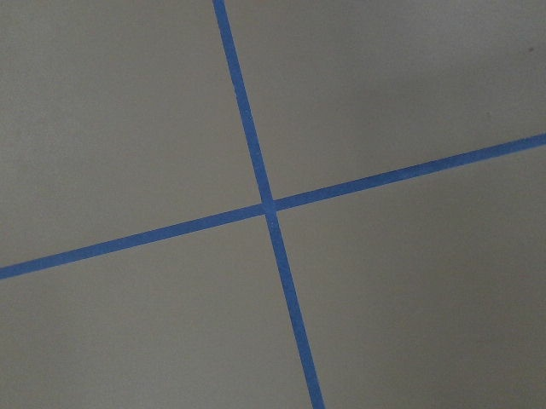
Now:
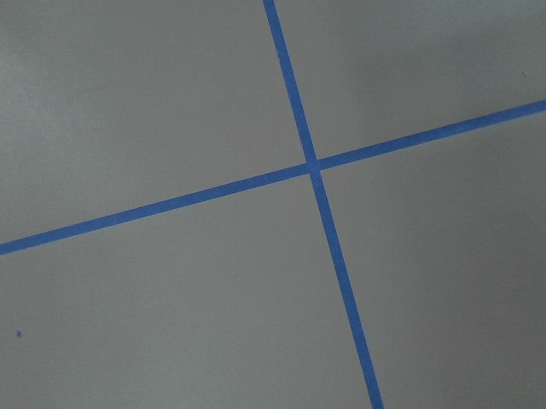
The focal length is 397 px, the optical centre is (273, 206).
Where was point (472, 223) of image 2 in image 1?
[435, 270]
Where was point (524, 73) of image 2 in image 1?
[490, 114]
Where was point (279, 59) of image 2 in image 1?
[236, 94]
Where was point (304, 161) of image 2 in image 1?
[259, 201]
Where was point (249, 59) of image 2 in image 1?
[204, 93]
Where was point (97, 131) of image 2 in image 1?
[43, 166]
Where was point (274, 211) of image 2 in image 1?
[227, 254]
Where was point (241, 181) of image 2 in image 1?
[193, 222]
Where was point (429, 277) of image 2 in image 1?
[389, 326]
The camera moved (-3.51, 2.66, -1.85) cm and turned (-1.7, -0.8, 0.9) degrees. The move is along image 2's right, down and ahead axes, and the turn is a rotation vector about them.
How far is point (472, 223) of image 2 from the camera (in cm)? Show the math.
Match in image 1: (435, 270)
Lens distortion: small
With the camera's turn undone = (435, 270) rotated by (1.7, 0.8, -0.9) degrees = (442, 256)
Shift in y = 256 - 223 = 33 px
Pixels from centre = 256 - 206 = 50 px
Depth = (focal length × move down - pixels from centre × move ahead) / shift = (397 × 2.66 - 50 × (-1.85)) / 33 = (1056.02 - (-92.5)) / 33 = 1148.52 / 33 = 34.8 cm
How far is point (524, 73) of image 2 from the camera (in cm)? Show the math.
Match in image 1: (490, 114)
Lens distortion: small
With the camera's turn undone = (490, 114) rotated by (1.7, 0.8, -0.9) degrees = (497, 97)
Shift in x = 497 - 524 = -27 px
Pixels from centre = 497 - 273 = 224 px
Depth = (focal length × move right - pixels from centre × move ahead) / shift = (397 × (-3.51) - 224 × (-1.85)) / (-27) = (-1393.47 - (-414.4)) / (-27) = -979.07 / (-27) = 36.3 cm
